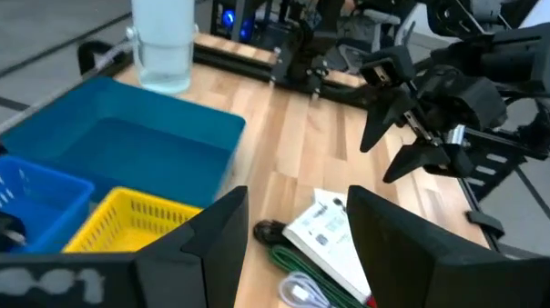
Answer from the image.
Along the image's horizontal axis, which side of the small blue basket at x=18, y=195 do the jaws fall on?
right
In the picture, is the yellow basket at x=137, y=223 further left or further right than the small blue basket at x=18, y=195?
right
Will moving the gripper forward by 0.1 metres overshoot the small blue basket at x=18, y=195 at the fingertips? Answer yes or no.
no
